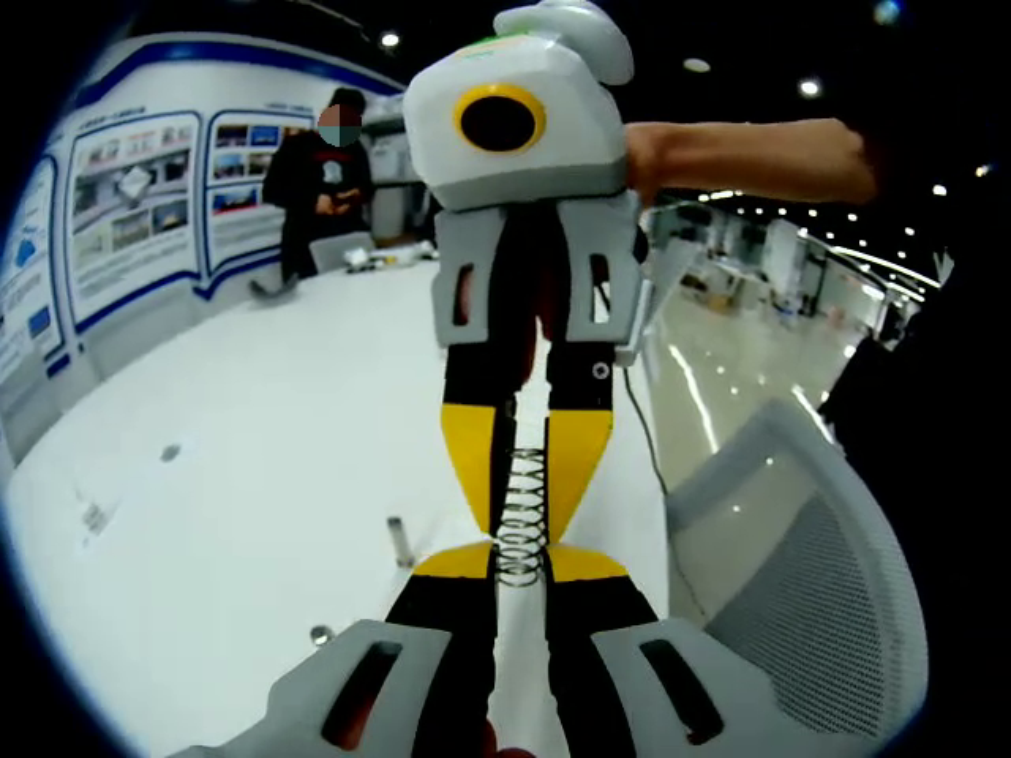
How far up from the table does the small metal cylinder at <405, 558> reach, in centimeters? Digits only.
5.7
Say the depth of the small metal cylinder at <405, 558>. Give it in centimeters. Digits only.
22.9
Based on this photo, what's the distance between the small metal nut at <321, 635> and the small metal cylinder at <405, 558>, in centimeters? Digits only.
10.5
